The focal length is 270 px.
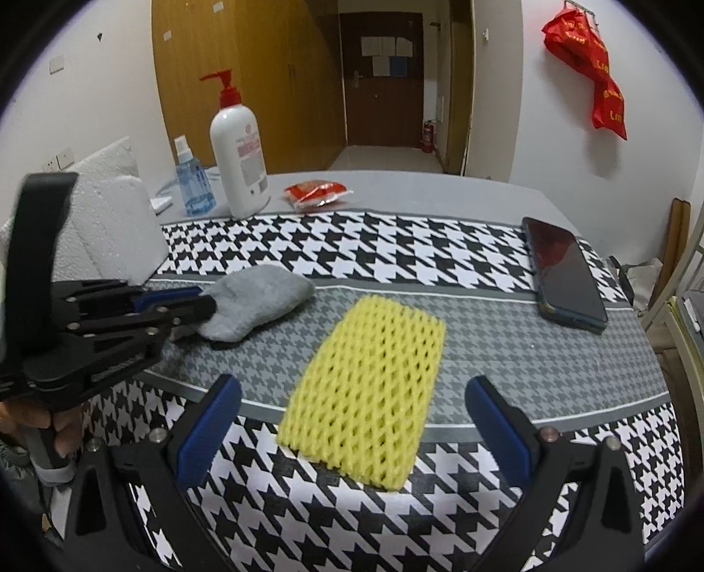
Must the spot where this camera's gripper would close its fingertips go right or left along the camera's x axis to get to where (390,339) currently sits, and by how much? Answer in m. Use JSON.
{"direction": "right", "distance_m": 0.021}

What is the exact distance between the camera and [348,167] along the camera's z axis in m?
2.638

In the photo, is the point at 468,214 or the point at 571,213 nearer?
the point at 468,214

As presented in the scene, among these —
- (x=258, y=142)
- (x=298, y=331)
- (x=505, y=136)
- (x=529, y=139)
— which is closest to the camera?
(x=298, y=331)

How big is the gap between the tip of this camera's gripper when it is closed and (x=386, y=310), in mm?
55

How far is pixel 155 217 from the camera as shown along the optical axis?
0.792ft

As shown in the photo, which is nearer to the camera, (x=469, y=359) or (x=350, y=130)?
(x=469, y=359)

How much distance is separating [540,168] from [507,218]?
1029mm

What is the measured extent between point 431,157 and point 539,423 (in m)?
3.442

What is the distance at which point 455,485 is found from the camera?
0.353 ft

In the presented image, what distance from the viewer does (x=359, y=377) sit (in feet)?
0.454

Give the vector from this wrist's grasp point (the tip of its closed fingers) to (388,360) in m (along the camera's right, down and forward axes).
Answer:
(0.019, -0.003, 0.017)

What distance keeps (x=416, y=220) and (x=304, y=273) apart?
0.143 m

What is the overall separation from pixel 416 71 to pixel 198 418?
387.0 centimetres

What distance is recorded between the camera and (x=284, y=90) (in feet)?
4.425

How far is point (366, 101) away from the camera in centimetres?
287.2

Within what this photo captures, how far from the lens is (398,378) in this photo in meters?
0.139

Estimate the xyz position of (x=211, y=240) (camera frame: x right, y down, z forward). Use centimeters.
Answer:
(-17.0, -7.1, 28.9)

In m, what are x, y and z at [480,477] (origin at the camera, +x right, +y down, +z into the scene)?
(0.068, 0.094, 0.108)

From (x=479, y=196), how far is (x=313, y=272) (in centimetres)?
26.9

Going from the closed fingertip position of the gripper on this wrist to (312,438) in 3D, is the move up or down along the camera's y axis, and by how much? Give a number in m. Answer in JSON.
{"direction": "down", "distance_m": 0.032}

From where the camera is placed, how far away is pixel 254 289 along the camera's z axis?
7.33 inches

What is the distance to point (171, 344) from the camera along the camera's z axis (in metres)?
0.181

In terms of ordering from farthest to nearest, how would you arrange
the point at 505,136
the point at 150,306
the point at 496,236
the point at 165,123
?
the point at 165,123 → the point at 505,136 → the point at 496,236 → the point at 150,306

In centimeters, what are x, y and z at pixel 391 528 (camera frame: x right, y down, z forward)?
(1.9, 11.1, 9.5)

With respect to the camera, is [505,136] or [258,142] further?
[505,136]

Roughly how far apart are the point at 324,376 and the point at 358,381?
0.018 meters
